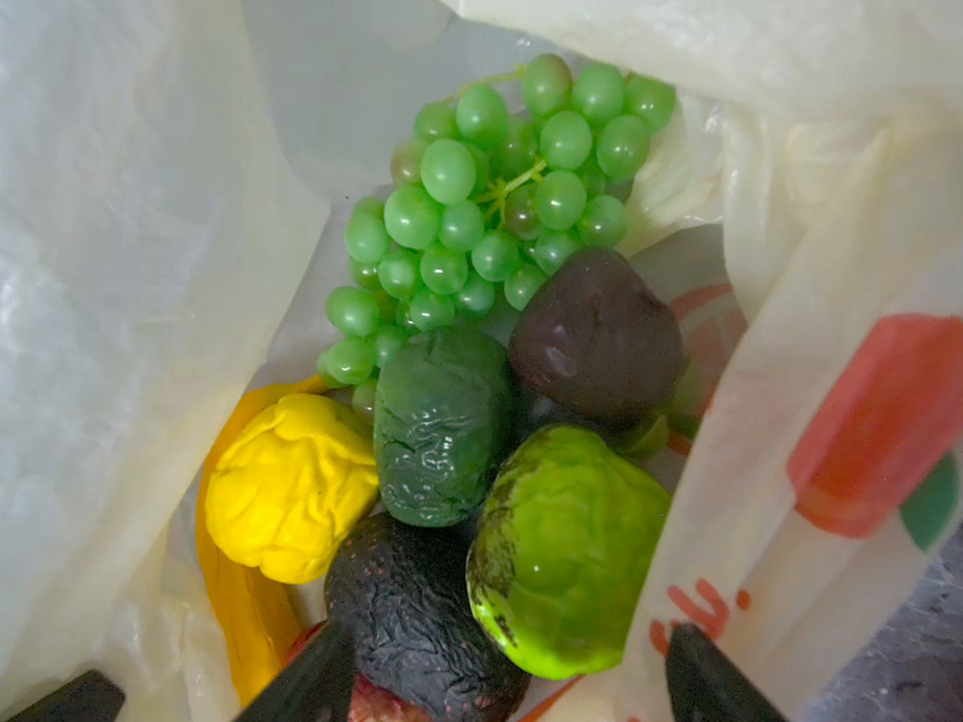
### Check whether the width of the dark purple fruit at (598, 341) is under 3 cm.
nope

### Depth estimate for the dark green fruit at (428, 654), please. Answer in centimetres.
approximately 15.0 cm

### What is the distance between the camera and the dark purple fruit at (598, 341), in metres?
approximately 0.134 m

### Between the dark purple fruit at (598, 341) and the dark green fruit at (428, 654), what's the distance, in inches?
approximately 4.5 in

